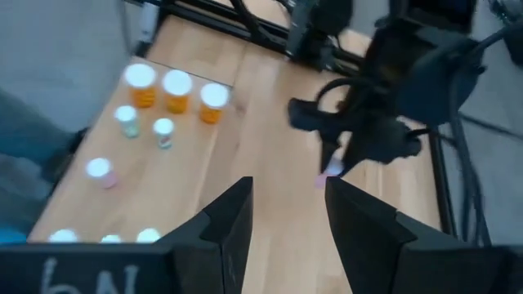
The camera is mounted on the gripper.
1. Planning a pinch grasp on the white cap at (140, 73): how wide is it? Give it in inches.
Roughly 1.8 inches.
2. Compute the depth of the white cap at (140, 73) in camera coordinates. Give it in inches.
Roughly 16.2 inches.
